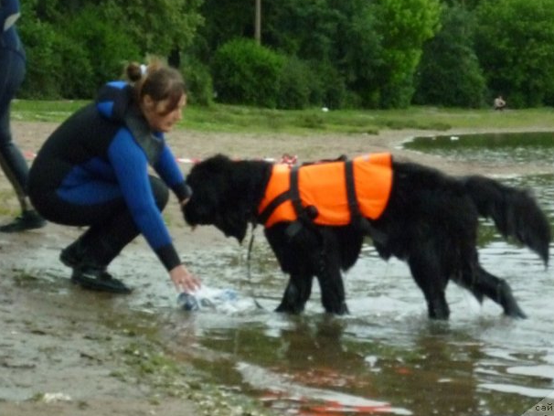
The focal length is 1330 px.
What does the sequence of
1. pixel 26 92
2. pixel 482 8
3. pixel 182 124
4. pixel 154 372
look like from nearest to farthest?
pixel 154 372 < pixel 182 124 < pixel 26 92 < pixel 482 8

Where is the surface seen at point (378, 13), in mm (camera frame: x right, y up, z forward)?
(4467, 8610, 58620)

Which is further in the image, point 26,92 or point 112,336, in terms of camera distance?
point 26,92

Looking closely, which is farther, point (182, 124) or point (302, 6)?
point (302, 6)

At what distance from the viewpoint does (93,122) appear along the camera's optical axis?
24.8 ft

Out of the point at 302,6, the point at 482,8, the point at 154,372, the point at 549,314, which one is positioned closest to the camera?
the point at 154,372

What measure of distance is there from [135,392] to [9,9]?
320cm

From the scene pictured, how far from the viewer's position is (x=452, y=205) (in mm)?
7565

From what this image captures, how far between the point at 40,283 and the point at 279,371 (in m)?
2.28

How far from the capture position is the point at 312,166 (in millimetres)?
7617

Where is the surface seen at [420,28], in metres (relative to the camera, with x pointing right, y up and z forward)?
(6.28, 7.86, 58.19)

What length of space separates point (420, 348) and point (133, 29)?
40150mm

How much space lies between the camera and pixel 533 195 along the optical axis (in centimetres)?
789

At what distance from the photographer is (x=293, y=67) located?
5205cm

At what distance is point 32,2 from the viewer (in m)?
42.9

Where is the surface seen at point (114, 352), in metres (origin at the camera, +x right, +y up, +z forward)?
(-0.73, -0.65, 5.98)

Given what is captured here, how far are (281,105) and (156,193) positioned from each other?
4307 cm

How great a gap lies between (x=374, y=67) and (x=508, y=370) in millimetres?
51180

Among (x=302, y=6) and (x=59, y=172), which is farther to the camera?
(x=302, y=6)

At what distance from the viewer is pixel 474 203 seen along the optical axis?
7.65 meters

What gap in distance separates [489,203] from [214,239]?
11.8 ft

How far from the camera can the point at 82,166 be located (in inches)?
306

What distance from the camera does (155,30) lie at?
4689 centimetres
